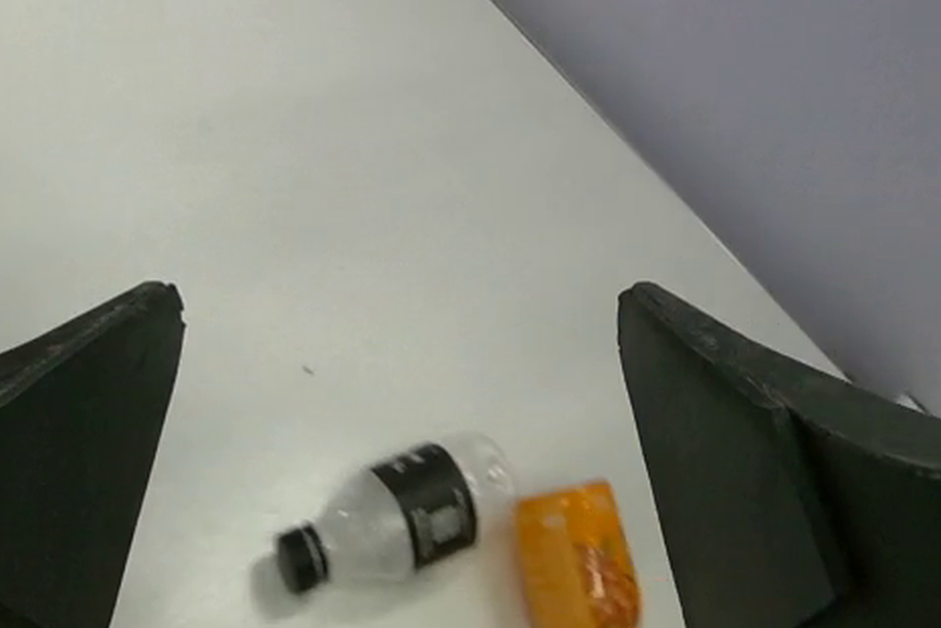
**Question:** Suppose an object were set at the exact midpoint of the black-labelled bottle near <421, 505> and the orange bottle near <574, 556>. Would it show up left of the black-labelled bottle near <421, 505> in the image?
**Answer:** no

**Question:** If the orange bottle near <574, 556> is pushed straight away from the black-labelled bottle near <421, 505>, which way does the orange bottle near <574, 556> slide in the image, right or left?
**Answer:** right

